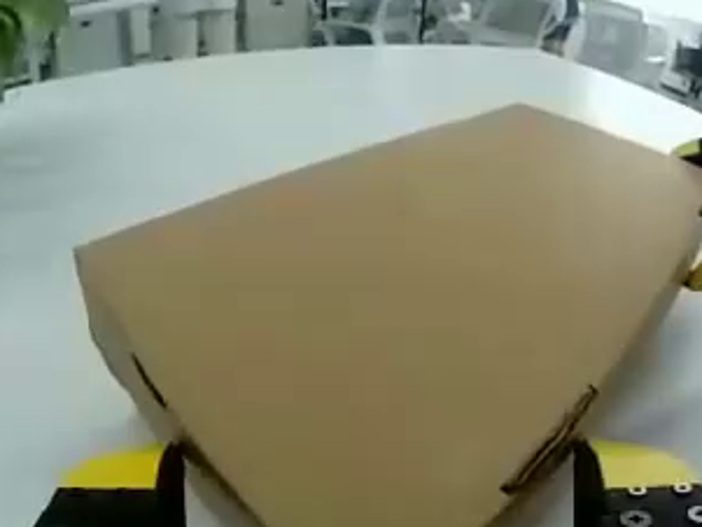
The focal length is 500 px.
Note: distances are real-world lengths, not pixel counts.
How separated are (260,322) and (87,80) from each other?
83.8 cm

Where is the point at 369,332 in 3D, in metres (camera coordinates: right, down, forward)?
(0.005, 0.018, 0.129)

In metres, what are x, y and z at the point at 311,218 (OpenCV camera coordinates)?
(-0.014, -0.016, 0.176)

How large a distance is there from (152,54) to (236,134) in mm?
3059

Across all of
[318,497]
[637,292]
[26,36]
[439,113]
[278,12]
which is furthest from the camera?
[278,12]

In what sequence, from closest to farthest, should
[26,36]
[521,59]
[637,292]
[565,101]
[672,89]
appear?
[637,292]
[26,36]
[565,101]
[521,59]
[672,89]

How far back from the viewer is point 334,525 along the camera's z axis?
0.085m

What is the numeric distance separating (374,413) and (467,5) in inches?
161.70

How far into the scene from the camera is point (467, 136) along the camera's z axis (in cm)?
24.9

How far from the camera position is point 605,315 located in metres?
0.136

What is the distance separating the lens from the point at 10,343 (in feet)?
0.779

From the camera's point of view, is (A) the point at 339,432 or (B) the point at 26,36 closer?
(A) the point at 339,432

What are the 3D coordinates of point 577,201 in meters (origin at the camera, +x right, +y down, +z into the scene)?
(0.097, -0.026, 0.197)

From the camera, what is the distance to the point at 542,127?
0.884ft

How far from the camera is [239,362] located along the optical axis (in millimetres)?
118

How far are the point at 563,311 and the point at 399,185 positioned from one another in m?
0.089

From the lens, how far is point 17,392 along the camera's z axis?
0.210 metres

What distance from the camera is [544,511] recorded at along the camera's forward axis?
6.76 inches

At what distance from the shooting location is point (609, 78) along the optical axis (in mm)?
869

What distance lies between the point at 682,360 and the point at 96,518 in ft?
0.950

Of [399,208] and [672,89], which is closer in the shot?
[399,208]

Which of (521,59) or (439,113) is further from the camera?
(521,59)

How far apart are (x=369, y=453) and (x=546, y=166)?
17.8 centimetres
